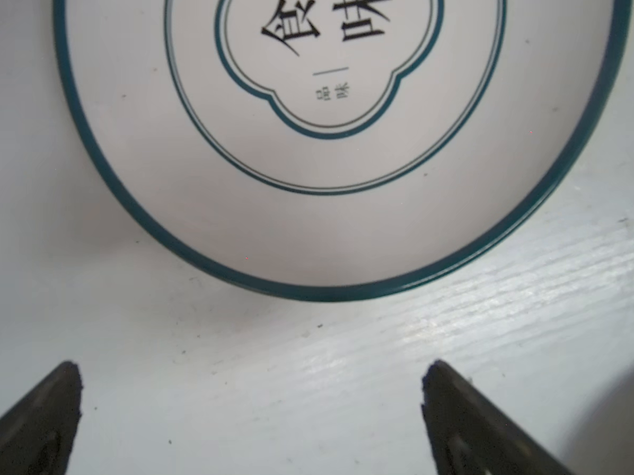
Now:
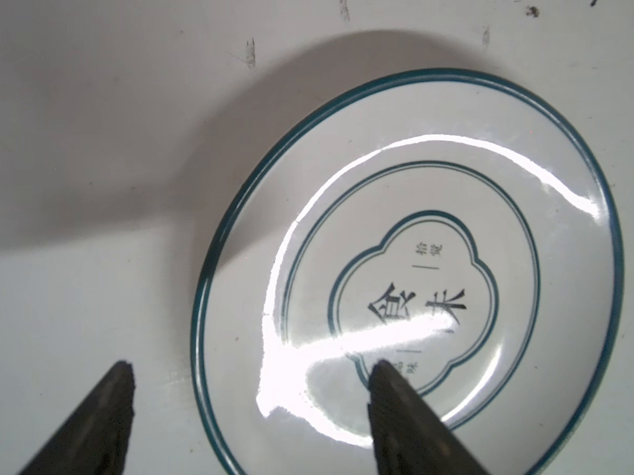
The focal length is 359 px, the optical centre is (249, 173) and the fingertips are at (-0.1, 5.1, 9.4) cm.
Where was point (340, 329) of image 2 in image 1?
[239, 67]
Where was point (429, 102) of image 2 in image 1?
out of view
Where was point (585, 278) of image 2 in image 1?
out of view
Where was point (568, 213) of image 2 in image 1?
out of view
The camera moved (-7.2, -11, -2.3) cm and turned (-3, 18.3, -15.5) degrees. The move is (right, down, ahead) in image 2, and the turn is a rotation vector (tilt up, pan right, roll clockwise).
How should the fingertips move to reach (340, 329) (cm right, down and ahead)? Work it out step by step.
Match in image 1: (239, 67)
Lens distortion: small
Corrected for the turn = (239, 67) rotated by (3, -18.3, 15.5) degrees = (154, 26)
Disparity in y = 26 − 329 = -303 px
Pixels from centre = 26 − 173 = -147 px
Depth = (focal length × move down − pixels from centre × move ahead) / disparity = (359 × (-11) − (-147) × (-2.3)) / (-303) = (-3949 − 338.1) / (-303) = -4287.1 / (-303) = 14.1 cm
Right of the camera ≈ 3.6 cm
Down from the camera ≈ 5.8 cm
Offset = (right, down, depth) − fingertips = (3.6, 5.8, 14.1) − (-0.1, 5.1, 9.4) = (3.7, 0.7, 4.7) cm
Would closing now pinch that exact spot? no
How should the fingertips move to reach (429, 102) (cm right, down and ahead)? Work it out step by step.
Match in image 1: out of view, so can't triangulate
Depth by eye ≈ 13.4 cm
Right of the camera ≈ 6.7 cm
Down from the camera ≈ -2.5 cm
Offset = (right, down, depth) − fingertips = (6.7, -2.5, 13.4) − (-0.1, 5.1, 9.4) = (6.8, -7.6, 4.0) cm
Would closing now pinch that exact spot? no
